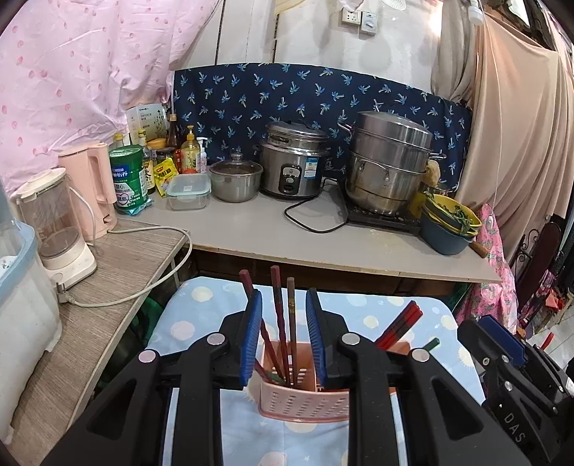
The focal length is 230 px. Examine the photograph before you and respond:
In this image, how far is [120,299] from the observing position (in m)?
0.338

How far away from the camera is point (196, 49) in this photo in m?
0.828

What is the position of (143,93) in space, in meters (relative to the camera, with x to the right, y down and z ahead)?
(-0.601, -0.591, 0.706)

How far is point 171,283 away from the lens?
606 mm

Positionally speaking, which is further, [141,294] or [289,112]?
[289,112]

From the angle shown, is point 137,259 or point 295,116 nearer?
point 137,259

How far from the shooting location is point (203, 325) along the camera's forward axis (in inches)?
15.91

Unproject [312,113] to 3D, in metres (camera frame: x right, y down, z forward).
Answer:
(0.113, -0.517, 0.902)

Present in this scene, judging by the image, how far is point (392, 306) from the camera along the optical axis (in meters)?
0.490

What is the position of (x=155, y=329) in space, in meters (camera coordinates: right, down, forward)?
(-0.256, 0.189, 0.370)

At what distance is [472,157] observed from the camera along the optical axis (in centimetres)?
77.0

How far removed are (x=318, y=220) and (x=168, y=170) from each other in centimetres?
59.3

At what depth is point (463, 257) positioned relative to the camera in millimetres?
662

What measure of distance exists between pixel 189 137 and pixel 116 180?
0.376 metres

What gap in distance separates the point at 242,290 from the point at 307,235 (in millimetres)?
255

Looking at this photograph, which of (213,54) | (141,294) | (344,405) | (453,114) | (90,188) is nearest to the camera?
(344,405)

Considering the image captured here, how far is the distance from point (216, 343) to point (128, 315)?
14.34 inches

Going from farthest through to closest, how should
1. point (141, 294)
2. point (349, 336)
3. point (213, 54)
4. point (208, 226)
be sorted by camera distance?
point (213, 54), point (208, 226), point (141, 294), point (349, 336)

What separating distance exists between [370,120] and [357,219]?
1.067ft

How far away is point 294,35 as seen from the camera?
79.4 centimetres

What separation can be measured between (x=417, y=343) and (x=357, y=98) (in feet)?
3.048

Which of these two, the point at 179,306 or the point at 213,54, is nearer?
the point at 179,306

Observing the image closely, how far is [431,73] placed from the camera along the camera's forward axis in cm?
81.0
